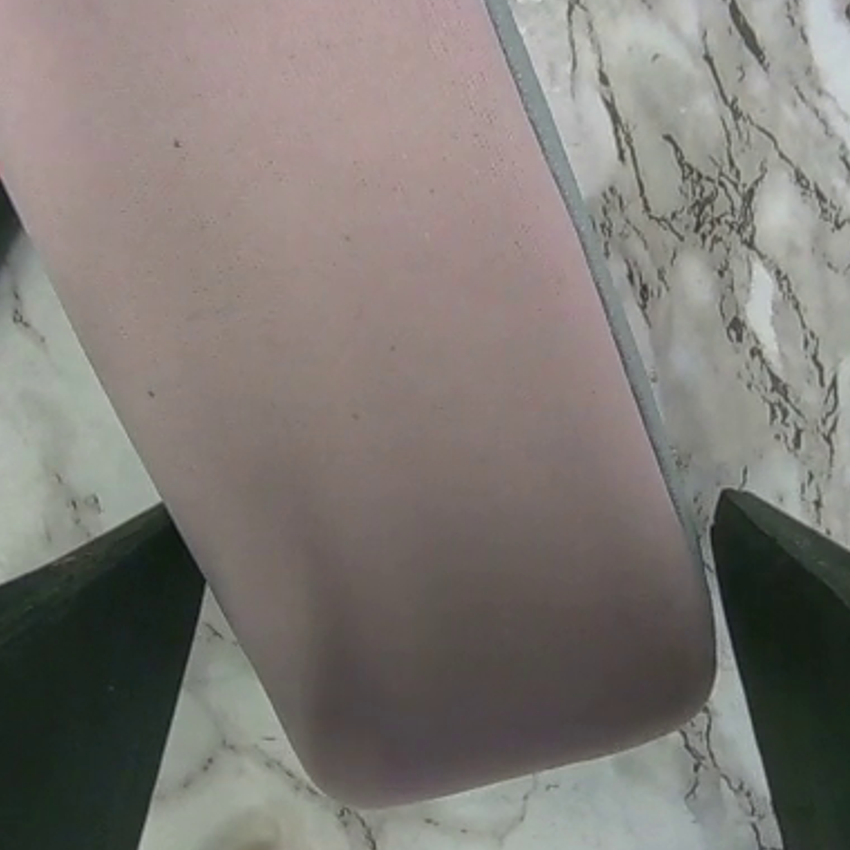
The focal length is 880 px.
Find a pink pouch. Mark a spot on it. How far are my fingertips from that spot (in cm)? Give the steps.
Where the fingertips would meet: pixel (457, 514), depth ≈ 14.9 cm
Pink pouch: pixel (287, 175), depth ≈ 10.6 cm
Ahead = object depth − fingertip depth = 10.6 − 14.9 = -4.3 cm
Right of the fingertips ≈ -1.9 cm
Down from the fingertips ≈ -4.7 cm
Total distance = √(ahead² + right² + down²) = √((-4.3)² + (-1.9)² + (-4.7)²) = 6.6 cm
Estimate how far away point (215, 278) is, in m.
0.109
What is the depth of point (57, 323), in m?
0.169
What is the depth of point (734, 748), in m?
0.190
